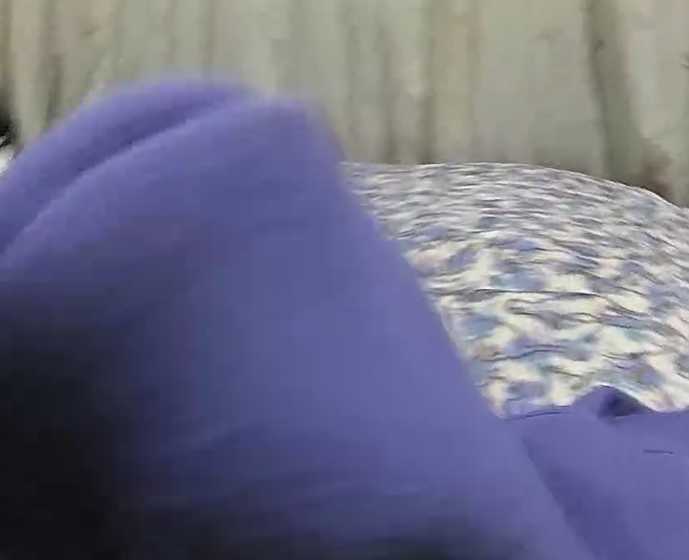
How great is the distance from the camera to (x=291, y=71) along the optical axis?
1.281m

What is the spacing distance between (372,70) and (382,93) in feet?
0.229

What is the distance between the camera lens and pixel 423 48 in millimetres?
1250

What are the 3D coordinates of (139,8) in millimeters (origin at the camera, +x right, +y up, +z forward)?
(-557, 728, 1165)

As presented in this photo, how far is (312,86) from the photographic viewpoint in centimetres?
130.0

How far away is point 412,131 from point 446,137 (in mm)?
91

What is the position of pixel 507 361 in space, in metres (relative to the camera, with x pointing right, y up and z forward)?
(0.142, -0.071, 0.435)

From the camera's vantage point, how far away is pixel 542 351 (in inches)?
17.60

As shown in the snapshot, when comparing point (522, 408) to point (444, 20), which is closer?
point (522, 408)

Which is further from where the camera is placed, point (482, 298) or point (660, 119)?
point (660, 119)

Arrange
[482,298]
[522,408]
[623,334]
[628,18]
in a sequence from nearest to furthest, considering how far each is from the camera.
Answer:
[522,408]
[623,334]
[482,298]
[628,18]

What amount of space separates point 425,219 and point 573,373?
1.362 feet

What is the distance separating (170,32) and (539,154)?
1057 millimetres

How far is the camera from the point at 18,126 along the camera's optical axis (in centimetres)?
116.8

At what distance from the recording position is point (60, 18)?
1.100m

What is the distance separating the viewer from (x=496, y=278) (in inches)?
23.63

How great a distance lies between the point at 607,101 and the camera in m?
1.269

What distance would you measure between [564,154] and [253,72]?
880 millimetres

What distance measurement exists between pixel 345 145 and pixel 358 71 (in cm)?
20.4

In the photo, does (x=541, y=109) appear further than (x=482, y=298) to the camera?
Yes

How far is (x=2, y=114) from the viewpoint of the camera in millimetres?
957

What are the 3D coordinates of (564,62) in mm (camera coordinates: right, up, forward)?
(571, 614, 1237)

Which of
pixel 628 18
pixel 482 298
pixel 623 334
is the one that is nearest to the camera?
pixel 623 334
